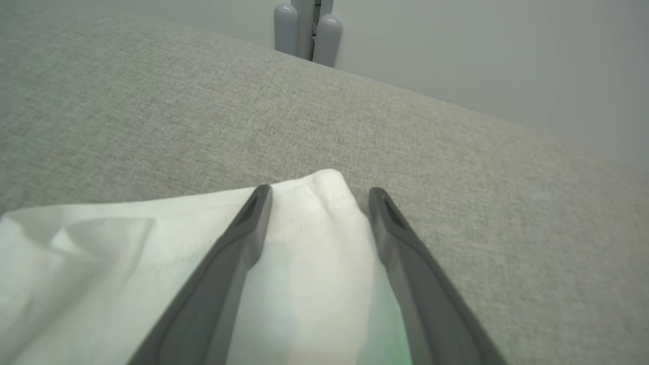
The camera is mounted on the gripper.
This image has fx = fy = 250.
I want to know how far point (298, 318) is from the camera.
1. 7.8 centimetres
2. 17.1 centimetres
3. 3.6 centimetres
1
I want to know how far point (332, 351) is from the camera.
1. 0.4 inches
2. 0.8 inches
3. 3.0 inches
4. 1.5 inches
3
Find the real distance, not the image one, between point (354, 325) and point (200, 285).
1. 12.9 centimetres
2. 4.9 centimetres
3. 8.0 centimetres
2
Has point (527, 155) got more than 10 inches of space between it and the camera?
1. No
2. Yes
1
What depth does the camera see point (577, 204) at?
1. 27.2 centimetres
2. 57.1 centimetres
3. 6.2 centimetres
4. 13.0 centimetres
4
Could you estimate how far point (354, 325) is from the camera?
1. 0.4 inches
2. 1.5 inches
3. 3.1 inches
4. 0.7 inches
3
